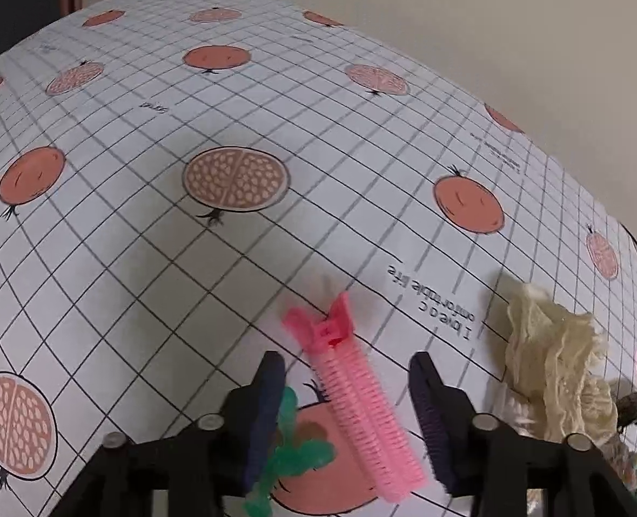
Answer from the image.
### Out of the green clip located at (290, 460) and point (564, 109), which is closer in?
green clip located at (290, 460)

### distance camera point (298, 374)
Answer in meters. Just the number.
0.159

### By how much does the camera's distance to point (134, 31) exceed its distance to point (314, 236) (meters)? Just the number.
0.109

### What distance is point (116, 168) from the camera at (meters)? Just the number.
0.198

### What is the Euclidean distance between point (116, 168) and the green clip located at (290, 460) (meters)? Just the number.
0.214

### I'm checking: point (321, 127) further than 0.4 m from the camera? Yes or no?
no

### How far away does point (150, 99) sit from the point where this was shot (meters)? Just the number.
0.241

